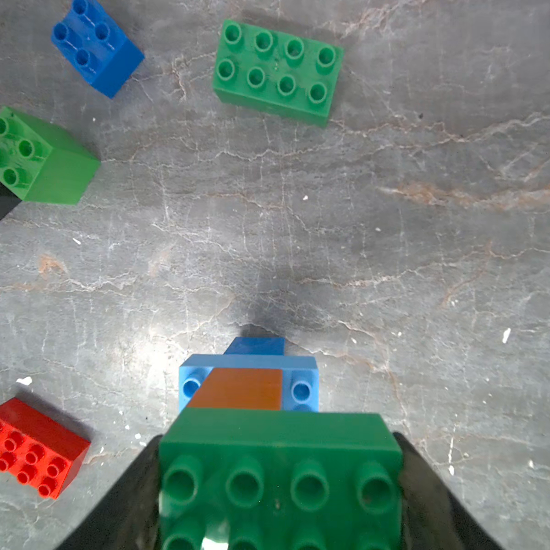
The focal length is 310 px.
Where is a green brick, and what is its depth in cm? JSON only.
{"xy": [266, 62], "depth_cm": 15.9}
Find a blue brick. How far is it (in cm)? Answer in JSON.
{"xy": [89, 39], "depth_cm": 16.5}
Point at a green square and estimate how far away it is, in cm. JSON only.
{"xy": [275, 480], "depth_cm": 7.9}
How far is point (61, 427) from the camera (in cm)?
22.0
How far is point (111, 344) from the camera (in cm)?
21.0
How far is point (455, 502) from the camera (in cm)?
6.7
